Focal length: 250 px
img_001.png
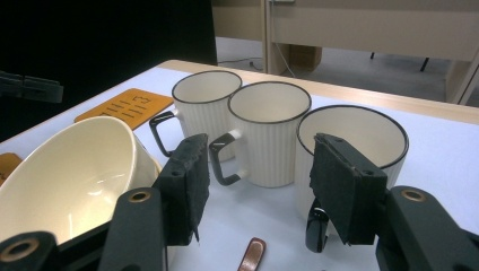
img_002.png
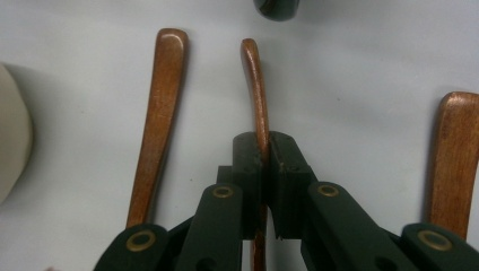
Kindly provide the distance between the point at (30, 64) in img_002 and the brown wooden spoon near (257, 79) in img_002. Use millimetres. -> 130
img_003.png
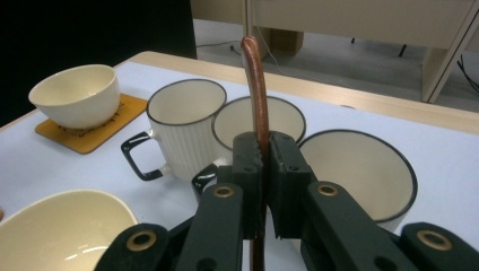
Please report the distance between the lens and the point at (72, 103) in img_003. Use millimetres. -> 328
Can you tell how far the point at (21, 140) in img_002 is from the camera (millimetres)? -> 110
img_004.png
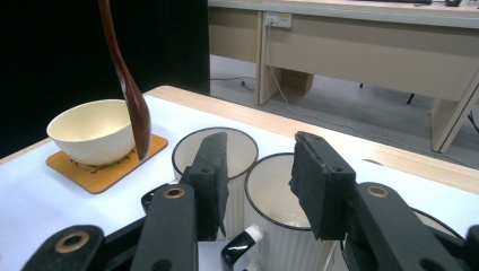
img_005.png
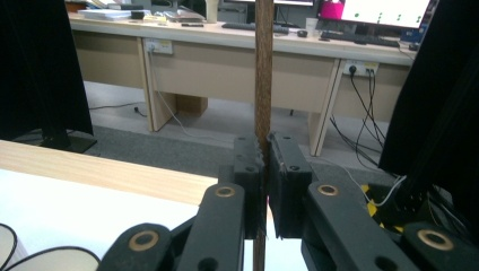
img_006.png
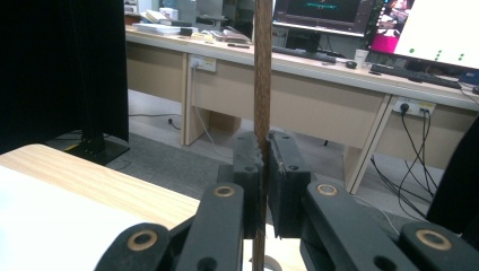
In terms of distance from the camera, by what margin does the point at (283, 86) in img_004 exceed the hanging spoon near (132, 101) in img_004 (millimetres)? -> 1988
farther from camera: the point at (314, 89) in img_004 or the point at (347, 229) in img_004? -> point at (314, 89) in img_004
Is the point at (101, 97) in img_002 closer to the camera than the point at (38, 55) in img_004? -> Yes.
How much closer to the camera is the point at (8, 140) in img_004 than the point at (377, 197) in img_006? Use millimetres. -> 768
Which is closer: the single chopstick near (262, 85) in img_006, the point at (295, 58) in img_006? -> single chopstick near (262, 85) in img_006
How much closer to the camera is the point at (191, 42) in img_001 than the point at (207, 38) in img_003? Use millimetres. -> 1063
